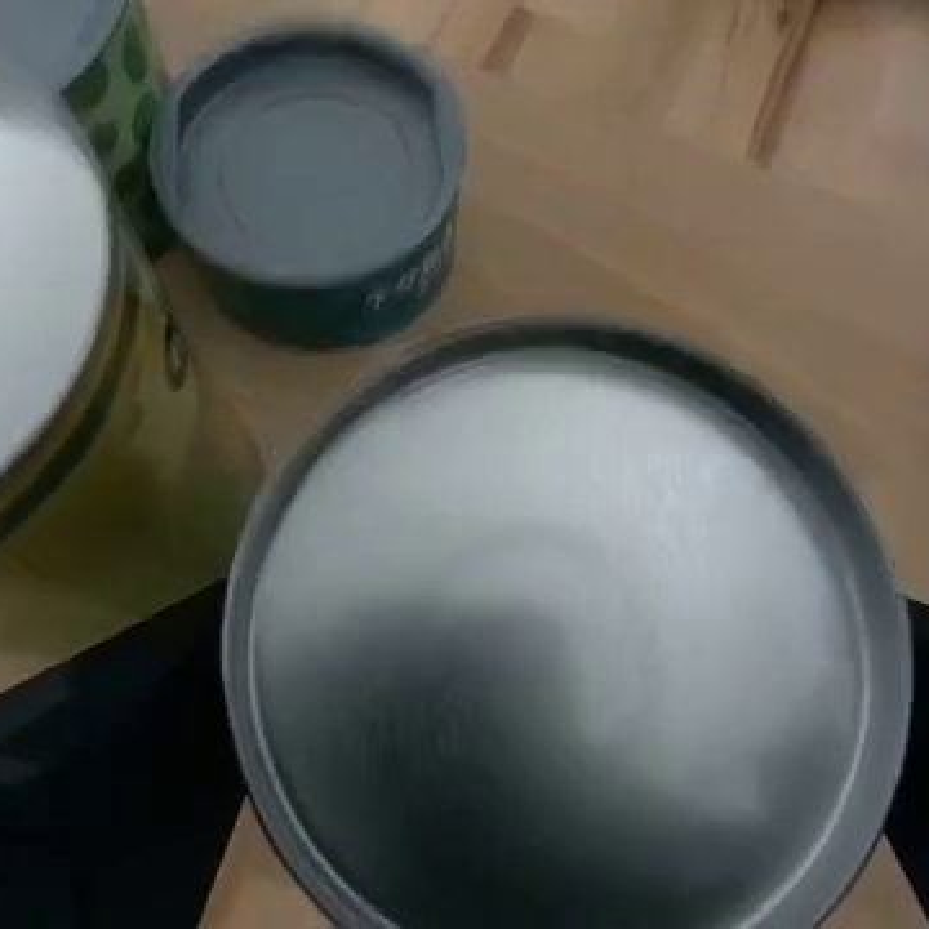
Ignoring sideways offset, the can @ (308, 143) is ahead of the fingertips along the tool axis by 3.9 inches.
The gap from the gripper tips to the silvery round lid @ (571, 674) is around 1.1 inches.
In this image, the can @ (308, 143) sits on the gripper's left.
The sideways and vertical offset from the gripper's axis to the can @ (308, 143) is 2.0 inches left and 2.4 inches up.
